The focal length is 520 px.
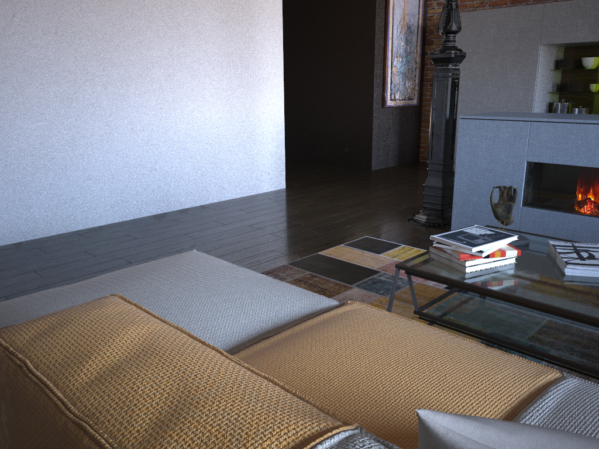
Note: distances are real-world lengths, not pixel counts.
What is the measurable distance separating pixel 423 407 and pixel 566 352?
90 centimetres

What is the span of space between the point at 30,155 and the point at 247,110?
6.57ft

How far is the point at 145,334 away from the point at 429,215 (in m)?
3.36

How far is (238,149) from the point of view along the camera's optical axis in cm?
493

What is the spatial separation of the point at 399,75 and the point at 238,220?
11.3 ft

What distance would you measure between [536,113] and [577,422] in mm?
3097

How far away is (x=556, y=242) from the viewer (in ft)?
6.77

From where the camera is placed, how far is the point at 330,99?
22.2ft

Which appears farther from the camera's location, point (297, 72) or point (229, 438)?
point (297, 72)

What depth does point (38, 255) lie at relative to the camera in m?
3.39

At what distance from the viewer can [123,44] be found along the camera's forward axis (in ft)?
13.0

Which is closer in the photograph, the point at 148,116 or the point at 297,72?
the point at 148,116

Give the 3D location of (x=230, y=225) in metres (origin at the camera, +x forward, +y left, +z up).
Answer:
(4.03, 0.53, 0.01)

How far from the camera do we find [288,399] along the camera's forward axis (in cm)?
73

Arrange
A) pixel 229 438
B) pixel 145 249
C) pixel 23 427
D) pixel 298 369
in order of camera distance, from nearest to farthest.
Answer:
pixel 229 438, pixel 23 427, pixel 298 369, pixel 145 249

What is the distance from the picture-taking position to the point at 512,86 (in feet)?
18.1

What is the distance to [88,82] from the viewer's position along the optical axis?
3821 mm

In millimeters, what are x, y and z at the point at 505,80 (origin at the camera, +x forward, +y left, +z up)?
(5541, -2203, 1576)

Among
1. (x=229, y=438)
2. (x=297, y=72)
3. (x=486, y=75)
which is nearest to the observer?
(x=229, y=438)

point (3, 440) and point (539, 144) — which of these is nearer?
point (3, 440)

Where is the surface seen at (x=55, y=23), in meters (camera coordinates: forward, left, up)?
(3.59, 1.68, 1.41)

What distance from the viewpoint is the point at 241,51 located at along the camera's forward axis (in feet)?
15.6

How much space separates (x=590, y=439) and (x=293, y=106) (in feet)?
22.5
